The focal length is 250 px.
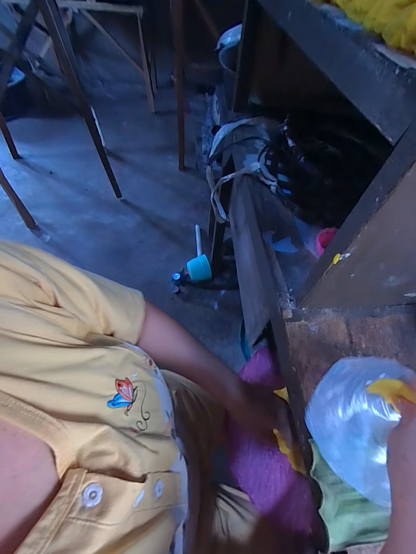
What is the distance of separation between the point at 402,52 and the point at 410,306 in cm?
29.6

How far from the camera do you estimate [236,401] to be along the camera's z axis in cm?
35.8

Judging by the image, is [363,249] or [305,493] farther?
[305,493]

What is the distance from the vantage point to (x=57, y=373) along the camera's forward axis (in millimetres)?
196

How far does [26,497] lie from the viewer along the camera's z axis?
6.31 inches

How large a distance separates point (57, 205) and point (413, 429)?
68.05 inches

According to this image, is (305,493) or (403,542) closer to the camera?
(403,542)

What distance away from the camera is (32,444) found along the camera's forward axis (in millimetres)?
169

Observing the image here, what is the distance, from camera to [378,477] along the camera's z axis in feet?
0.754

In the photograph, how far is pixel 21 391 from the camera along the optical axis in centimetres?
17.0

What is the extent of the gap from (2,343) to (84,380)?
0.068 metres

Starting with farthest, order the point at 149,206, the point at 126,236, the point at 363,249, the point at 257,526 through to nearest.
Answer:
the point at 149,206 > the point at 126,236 > the point at 257,526 > the point at 363,249

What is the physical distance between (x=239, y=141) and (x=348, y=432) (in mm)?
577

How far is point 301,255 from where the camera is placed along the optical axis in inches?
15.44

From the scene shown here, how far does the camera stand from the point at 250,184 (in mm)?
514

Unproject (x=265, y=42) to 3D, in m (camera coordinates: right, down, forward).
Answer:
(0.126, -0.515, 0.551)

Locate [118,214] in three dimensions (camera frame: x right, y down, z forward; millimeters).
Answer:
(-540, -376, 1515)

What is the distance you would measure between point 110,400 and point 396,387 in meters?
0.275

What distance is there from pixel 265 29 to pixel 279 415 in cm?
73.2

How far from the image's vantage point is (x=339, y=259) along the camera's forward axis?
0.796 ft

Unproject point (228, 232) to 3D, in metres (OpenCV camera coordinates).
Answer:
(0.121, -0.264, 1.472)

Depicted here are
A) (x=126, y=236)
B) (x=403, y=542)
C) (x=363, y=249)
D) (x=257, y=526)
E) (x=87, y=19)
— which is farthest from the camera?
(x=87, y=19)
